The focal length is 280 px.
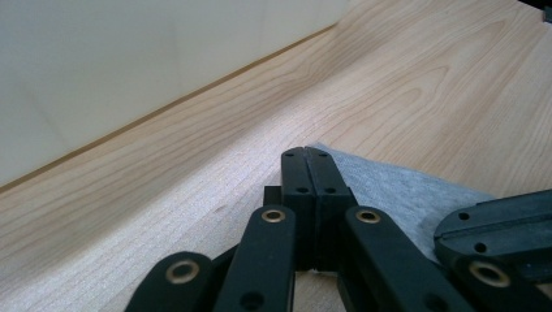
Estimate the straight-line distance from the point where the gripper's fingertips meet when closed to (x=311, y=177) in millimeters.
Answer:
26

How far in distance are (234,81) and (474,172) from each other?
0.148m

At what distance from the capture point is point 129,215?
4.52 inches

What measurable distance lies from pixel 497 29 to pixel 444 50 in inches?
3.86

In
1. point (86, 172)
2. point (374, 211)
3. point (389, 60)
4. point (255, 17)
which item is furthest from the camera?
point (389, 60)

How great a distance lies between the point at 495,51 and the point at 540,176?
5.72 inches

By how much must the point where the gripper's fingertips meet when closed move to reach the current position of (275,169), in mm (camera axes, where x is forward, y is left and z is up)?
(25, 10, 1)

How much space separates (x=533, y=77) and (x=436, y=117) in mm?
128

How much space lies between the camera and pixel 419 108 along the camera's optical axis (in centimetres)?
18.4

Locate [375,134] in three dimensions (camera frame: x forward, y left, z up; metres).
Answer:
(0.164, -0.058, 0.013)

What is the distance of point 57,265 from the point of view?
100mm

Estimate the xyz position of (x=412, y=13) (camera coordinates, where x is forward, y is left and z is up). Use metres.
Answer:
(0.276, -0.134, 0.141)

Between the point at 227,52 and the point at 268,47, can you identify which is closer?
the point at 227,52

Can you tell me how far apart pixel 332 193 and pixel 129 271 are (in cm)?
8.0

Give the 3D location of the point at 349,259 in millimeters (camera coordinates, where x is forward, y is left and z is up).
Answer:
(70, -18, -26)

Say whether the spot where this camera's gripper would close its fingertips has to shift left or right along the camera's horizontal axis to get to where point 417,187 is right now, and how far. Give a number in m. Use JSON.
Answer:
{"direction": "right", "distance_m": 0.053}

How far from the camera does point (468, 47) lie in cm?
24.9

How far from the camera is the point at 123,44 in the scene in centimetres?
10.8

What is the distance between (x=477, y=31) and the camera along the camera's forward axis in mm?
272

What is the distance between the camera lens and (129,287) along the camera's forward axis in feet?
0.325

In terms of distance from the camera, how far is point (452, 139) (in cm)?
17.0

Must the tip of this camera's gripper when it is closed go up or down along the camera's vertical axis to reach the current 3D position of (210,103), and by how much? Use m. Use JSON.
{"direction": "up", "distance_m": 0.037}

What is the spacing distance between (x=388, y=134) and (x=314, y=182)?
0.329 ft

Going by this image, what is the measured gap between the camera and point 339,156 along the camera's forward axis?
0.141 metres

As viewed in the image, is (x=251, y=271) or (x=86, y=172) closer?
(x=251, y=271)

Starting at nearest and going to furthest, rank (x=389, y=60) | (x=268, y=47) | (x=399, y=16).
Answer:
(x=268, y=47), (x=389, y=60), (x=399, y=16)

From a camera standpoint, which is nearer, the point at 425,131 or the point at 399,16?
the point at 425,131
